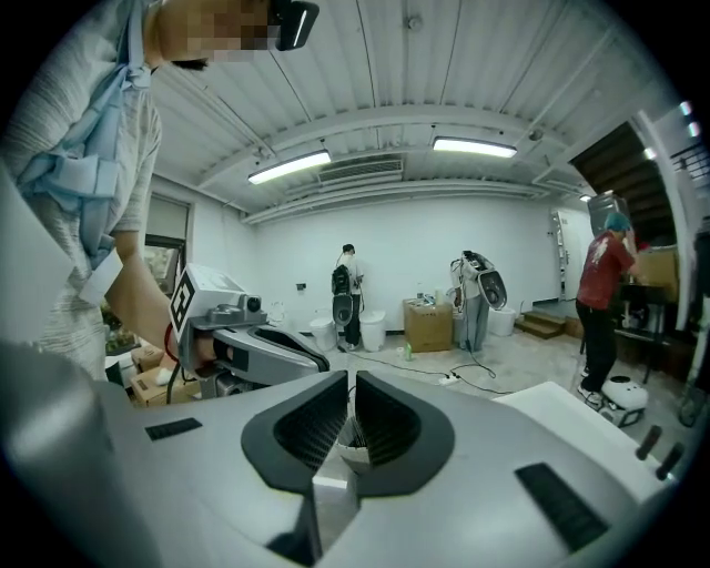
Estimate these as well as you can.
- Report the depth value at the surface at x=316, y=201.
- 9.3 ft
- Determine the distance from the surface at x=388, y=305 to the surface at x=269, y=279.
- 8.5 ft
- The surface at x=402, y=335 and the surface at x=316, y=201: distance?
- 9.6 ft
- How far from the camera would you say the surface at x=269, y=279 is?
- 11.4 ft
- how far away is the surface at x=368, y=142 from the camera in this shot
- 6.1 ft
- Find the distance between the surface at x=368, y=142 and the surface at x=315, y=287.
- 8.6 ft
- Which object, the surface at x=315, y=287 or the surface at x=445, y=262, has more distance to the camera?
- the surface at x=315, y=287
